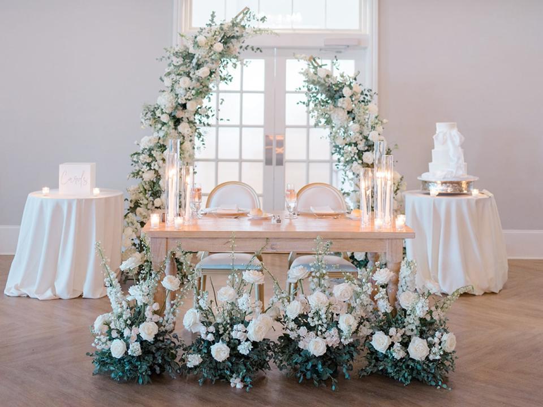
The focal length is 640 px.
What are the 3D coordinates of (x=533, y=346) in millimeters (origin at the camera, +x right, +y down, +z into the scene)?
(1550, 848, 3814)

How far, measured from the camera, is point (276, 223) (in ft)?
12.2

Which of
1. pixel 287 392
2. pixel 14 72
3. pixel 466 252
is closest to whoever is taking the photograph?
pixel 287 392

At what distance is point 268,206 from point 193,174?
2.88 metres

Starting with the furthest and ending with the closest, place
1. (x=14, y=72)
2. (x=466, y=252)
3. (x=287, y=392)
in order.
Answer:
(x=14, y=72), (x=466, y=252), (x=287, y=392)

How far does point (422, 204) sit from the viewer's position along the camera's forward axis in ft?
16.9

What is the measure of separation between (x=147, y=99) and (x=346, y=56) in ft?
7.10

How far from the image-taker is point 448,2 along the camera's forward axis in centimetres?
677

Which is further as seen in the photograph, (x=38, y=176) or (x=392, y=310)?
(x=38, y=176)

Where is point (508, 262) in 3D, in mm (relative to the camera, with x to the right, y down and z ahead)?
(2427, 605, 6598)

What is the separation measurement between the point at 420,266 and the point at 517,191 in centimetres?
234

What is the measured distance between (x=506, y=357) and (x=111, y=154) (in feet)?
15.1

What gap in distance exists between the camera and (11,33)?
263 inches

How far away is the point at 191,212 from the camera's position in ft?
12.7

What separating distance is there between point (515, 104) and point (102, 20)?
443cm

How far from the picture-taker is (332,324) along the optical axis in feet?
10.4

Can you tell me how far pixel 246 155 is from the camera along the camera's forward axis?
699 cm

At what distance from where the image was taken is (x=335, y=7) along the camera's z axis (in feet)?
22.6

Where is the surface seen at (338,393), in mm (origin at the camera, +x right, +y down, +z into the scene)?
(320, 909, 3080)

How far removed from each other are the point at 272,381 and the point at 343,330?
45cm

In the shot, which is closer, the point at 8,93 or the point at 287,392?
the point at 287,392

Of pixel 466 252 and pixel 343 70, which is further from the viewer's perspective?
pixel 343 70

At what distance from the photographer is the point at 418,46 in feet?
22.3
